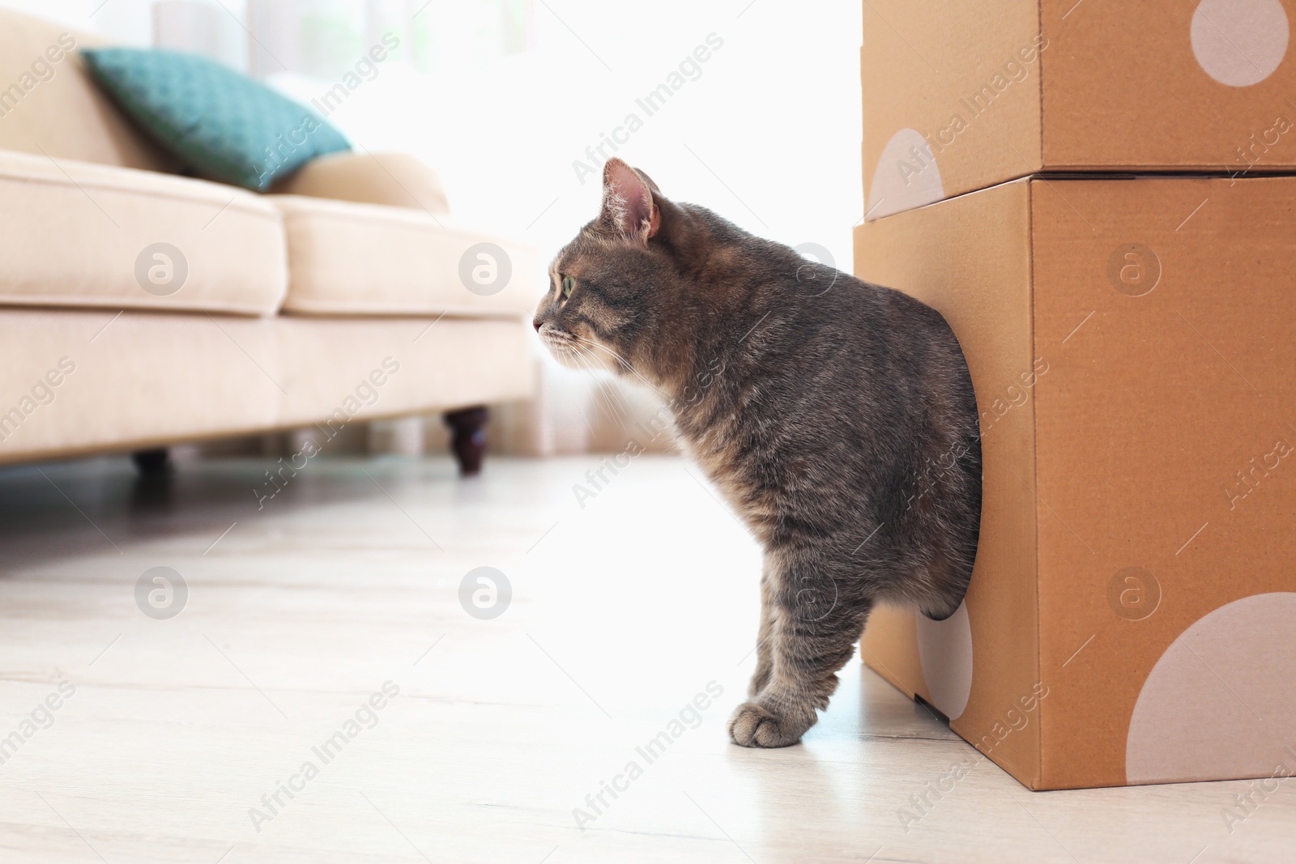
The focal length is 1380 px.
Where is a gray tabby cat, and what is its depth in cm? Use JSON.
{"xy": [784, 423], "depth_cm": 90.3}
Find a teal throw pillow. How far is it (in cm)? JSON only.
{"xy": [214, 116], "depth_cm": 195.7}
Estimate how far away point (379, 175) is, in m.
2.026
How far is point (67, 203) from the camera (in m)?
1.320
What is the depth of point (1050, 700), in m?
0.815
